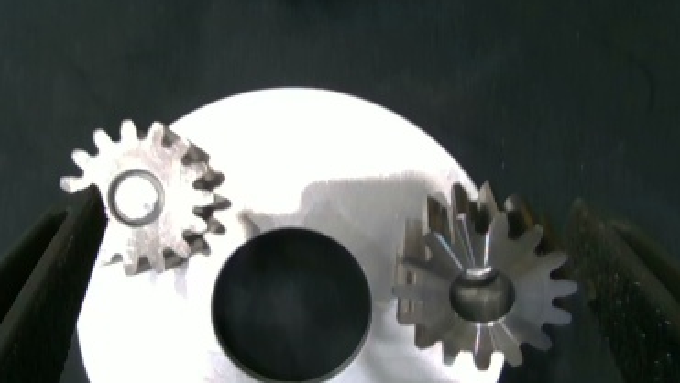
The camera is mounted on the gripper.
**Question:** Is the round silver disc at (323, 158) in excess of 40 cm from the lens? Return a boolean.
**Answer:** False

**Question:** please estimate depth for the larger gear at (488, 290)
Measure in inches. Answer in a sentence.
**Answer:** From where the picture was taken, the larger gear at (488, 290) is about 5.7 in away.

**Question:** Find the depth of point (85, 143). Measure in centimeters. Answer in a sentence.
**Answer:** Seen from the camera, point (85, 143) lies at a depth of 18.9 cm.

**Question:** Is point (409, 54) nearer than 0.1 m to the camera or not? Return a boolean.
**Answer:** False

